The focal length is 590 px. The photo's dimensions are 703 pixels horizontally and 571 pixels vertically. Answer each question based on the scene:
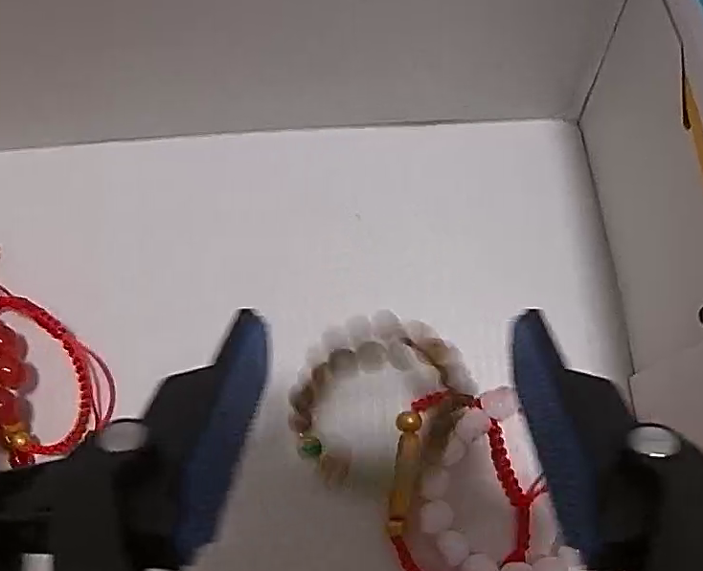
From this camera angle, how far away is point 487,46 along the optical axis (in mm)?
195

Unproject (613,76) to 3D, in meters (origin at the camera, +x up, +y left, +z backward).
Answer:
(0.074, -0.097, -0.192)

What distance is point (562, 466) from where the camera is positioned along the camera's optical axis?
85mm

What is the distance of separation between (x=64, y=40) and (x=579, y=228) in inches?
8.32

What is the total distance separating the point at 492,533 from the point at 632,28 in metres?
0.177

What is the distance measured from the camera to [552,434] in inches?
3.58

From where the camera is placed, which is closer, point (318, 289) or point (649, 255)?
point (649, 255)

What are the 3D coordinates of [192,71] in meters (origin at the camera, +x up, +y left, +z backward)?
(0.079, 0.061, -0.206)

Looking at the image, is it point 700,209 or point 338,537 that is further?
point 338,537

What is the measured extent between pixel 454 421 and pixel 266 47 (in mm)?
146

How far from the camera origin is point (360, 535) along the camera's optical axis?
0.619 feet

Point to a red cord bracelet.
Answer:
(63, 371)

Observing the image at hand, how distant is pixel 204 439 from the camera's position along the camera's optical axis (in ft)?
0.279

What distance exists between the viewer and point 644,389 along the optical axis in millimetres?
189

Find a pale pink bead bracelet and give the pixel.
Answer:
[476,515]

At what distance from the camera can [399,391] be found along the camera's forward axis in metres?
0.204

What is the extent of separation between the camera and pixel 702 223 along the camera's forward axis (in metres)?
0.142

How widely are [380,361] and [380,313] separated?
0.059 ft

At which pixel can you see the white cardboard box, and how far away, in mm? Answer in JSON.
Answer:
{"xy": [226, 55], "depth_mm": 199}

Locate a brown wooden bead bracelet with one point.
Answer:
(370, 381)
